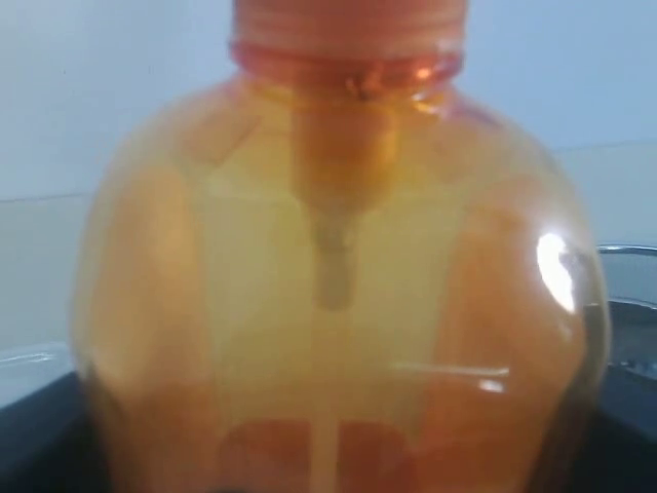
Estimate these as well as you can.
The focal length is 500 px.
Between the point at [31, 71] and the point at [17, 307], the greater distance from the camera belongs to the point at [31, 71].
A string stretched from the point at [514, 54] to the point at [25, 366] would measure 461 millimetres.
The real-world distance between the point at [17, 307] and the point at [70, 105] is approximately 175 millimetres.
